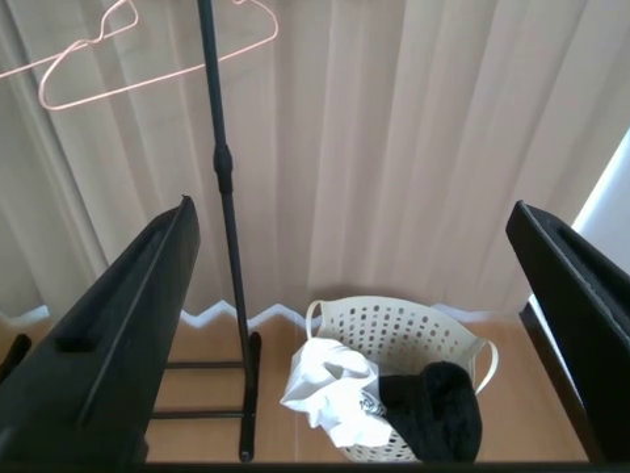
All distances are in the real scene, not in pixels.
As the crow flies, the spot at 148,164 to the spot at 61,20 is 0.339 m.
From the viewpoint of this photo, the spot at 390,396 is 1.005 m away.
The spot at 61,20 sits 0.866 m from the camera.
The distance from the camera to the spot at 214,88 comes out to 0.678 m.
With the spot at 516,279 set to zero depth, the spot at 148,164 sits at -0.395 m.
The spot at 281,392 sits 1.326 m from the camera.
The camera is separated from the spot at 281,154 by 1.138 m.
